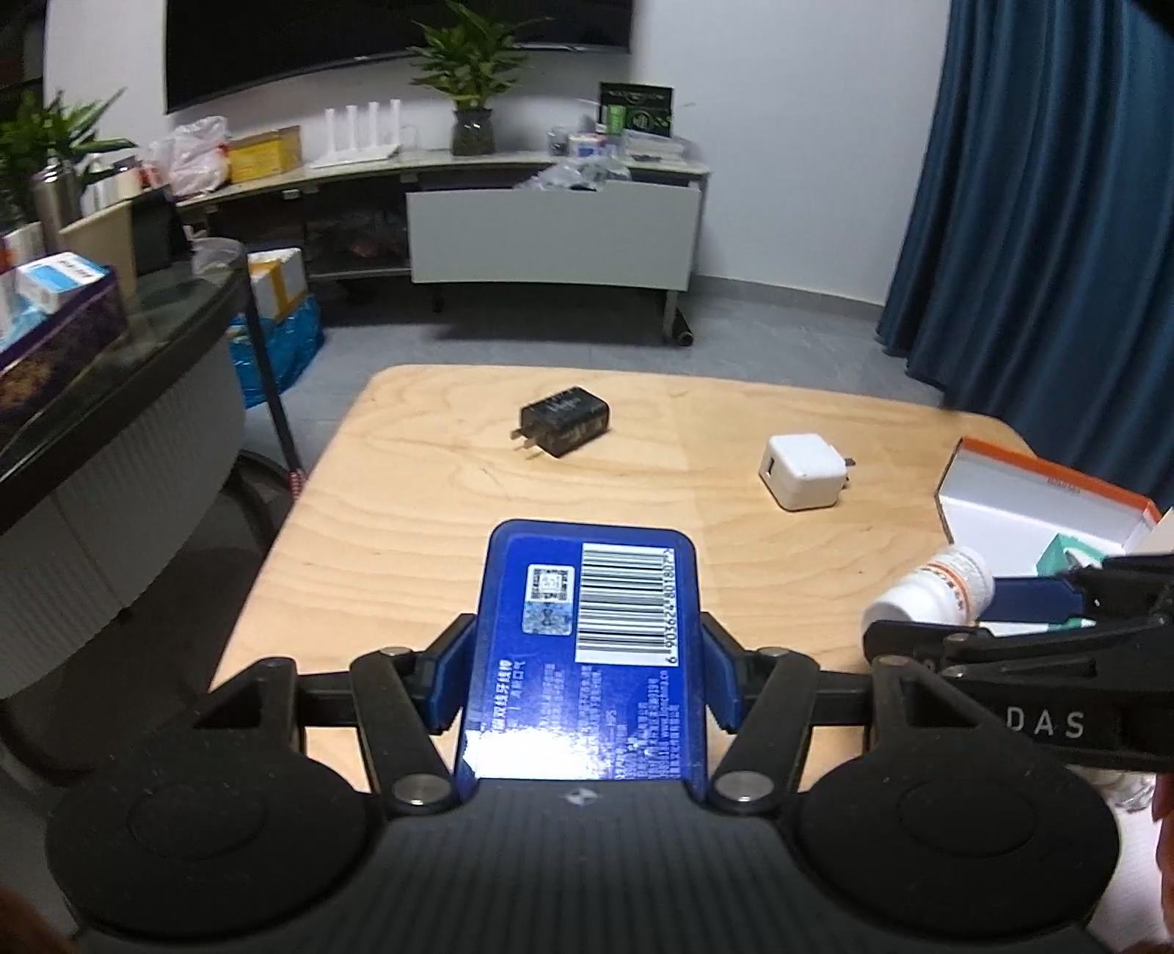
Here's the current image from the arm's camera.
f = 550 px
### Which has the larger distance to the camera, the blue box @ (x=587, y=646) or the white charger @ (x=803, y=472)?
white charger

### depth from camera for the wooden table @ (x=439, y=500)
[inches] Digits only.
11.4

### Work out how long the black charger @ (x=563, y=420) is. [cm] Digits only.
5.3

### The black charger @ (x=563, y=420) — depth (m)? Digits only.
0.318

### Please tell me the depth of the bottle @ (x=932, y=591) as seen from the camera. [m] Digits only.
0.162

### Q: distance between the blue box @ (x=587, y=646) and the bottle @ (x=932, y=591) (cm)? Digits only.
12.7

